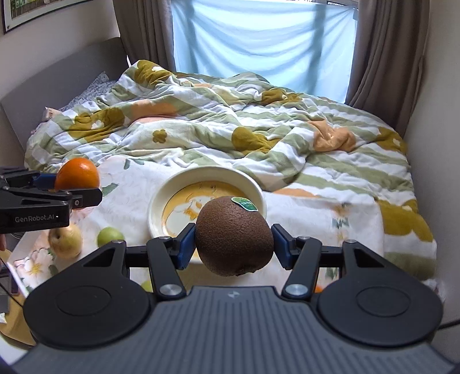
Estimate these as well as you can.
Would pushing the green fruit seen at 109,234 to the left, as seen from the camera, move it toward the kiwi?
no

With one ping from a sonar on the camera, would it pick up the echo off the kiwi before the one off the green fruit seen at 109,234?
yes

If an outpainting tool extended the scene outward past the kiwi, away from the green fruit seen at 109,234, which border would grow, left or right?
right

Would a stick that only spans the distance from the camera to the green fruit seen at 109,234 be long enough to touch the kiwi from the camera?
yes

